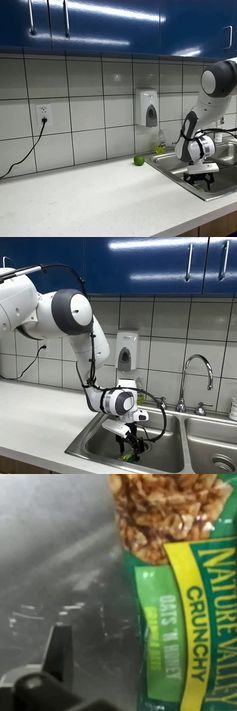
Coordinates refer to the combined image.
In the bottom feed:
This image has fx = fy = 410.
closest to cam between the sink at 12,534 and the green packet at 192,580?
the green packet

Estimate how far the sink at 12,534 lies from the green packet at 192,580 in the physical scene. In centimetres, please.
7.5cm

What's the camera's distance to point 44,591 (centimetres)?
17.2cm

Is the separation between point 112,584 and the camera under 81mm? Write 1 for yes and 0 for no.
0

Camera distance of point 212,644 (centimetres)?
14.5cm

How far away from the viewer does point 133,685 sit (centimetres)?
18.4cm

